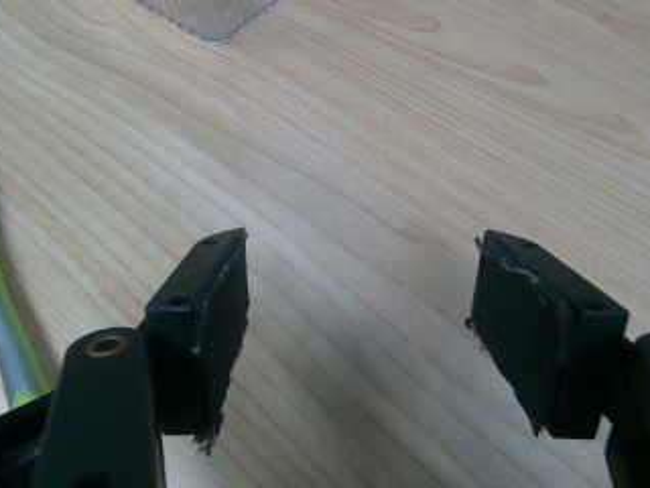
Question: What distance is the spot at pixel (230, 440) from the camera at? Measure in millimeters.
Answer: 114 millimeters.

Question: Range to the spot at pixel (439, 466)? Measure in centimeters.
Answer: 11.4 centimeters.

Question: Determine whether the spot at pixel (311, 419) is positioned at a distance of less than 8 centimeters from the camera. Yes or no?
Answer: No.

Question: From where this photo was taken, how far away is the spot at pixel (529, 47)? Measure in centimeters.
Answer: 18.8 centimeters.

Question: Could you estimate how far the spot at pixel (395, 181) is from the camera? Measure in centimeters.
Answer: 15.4 centimeters.

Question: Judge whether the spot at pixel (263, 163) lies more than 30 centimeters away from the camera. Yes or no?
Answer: No.

